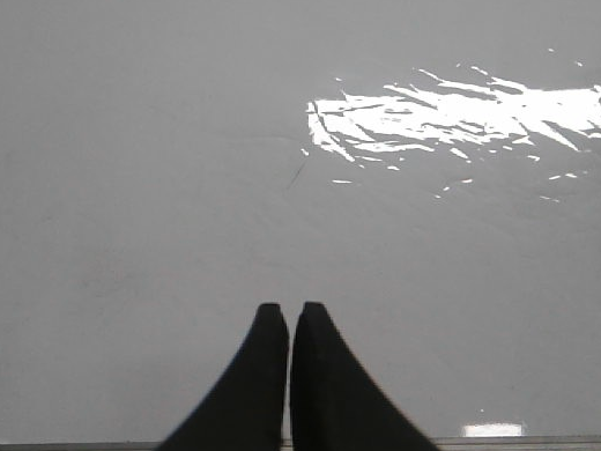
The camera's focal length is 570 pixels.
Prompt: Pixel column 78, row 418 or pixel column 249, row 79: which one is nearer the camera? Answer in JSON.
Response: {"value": "pixel column 78, row 418"}

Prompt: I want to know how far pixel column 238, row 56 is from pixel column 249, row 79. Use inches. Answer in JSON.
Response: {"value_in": 0.7}

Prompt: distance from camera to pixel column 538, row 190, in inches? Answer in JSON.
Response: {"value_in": 12.0}

